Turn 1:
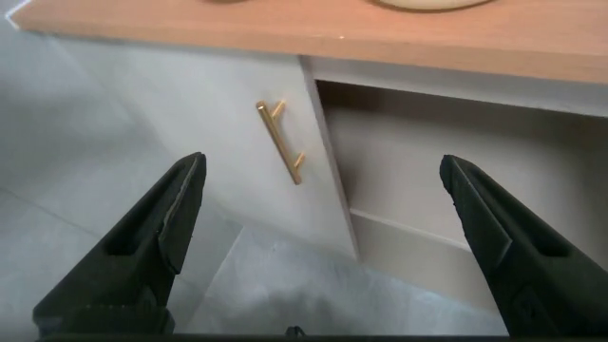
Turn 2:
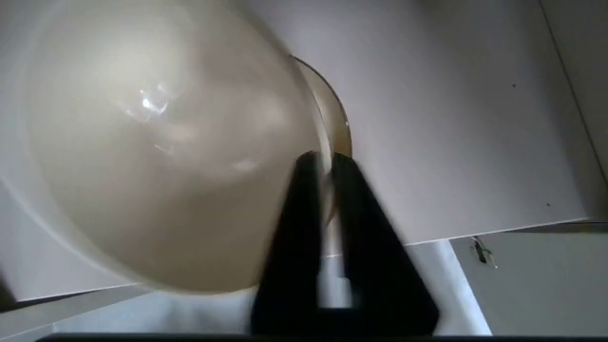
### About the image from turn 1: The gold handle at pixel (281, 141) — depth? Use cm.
The depth of the gold handle at pixel (281, 141) is 34.7 centimeters.

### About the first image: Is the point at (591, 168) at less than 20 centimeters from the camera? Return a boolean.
false

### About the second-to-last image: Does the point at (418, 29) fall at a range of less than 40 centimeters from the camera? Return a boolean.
true

